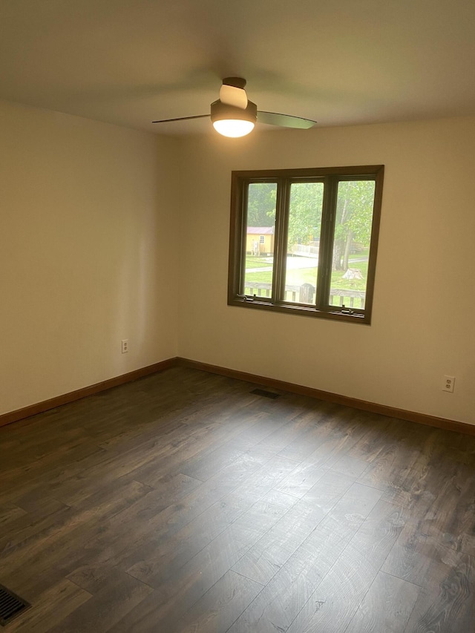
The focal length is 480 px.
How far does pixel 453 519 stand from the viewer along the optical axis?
258 cm

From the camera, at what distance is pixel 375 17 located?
185 centimetres

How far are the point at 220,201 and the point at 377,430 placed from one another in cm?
257

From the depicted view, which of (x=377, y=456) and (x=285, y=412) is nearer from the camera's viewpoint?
(x=377, y=456)

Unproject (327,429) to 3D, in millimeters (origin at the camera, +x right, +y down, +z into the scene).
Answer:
(700, 876, 3701)

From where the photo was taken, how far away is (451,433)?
3.71 metres

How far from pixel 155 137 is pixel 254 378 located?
8.30 ft

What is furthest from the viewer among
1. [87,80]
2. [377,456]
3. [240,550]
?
[377,456]

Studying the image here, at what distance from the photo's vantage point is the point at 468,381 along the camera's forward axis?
3.66 meters

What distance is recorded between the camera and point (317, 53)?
224 cm

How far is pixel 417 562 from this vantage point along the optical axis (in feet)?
7.33

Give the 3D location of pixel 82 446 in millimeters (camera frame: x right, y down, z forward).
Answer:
(-1060, 890, 3264)

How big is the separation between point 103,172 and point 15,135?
0.83m

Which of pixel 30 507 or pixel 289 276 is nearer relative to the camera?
pixel 30 507

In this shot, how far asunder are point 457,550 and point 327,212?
277cm

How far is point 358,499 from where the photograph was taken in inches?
108

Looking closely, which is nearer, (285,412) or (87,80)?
(87,80)

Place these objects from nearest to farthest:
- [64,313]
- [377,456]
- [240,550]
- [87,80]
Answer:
[240,550], [87,80], [377,456], [64,313]

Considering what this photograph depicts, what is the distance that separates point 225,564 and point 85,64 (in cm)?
256

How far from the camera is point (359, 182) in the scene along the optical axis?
13.1 ft

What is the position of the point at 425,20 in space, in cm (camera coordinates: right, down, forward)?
(73, -115, 185)

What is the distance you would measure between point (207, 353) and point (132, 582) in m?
3.11

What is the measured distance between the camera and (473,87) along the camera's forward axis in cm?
271
